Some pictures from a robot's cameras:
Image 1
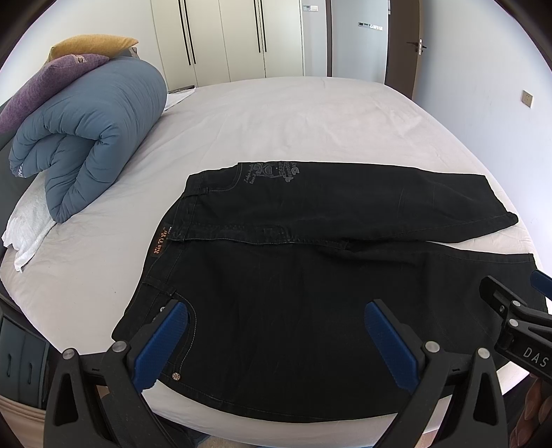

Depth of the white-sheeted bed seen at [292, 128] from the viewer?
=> ~512 millimeters
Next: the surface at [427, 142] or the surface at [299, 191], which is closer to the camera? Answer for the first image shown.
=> The surface at [299, 191]
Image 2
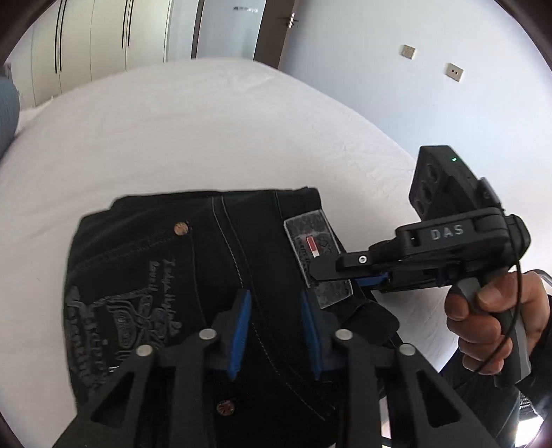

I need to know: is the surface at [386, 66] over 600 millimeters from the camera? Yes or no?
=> Yes
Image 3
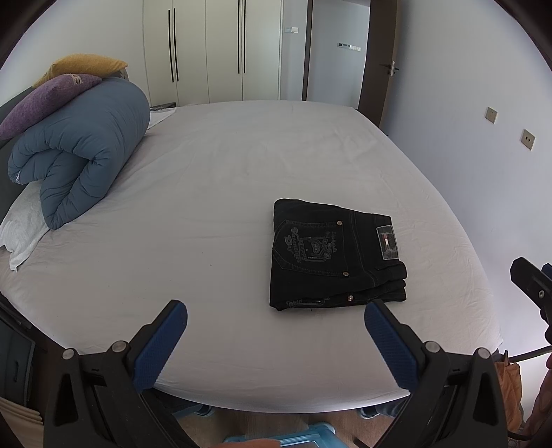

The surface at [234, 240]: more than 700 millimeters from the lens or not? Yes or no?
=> No
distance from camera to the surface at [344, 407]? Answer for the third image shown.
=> ~222 millimeters
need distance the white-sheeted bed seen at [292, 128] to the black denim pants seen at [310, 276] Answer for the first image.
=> ~420 millimeters
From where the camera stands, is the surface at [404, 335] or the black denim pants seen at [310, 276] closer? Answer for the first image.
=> The surface at [404, 335]
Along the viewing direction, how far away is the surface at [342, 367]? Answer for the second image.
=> ~60 millimeters
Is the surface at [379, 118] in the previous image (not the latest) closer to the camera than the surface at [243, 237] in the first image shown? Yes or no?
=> No
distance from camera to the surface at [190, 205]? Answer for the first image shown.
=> ~292 millimeters
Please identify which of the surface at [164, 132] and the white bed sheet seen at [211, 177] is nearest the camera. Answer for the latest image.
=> The white bed sheet seen at [211, 177]
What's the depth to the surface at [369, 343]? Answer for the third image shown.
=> ~283 millimeters
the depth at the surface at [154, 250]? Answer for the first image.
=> ~245 millimeters
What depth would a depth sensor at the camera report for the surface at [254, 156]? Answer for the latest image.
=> ~687 millimeters
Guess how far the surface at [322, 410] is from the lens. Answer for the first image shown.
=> ~122 millimeters
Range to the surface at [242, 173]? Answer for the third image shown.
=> ~611 millimeters
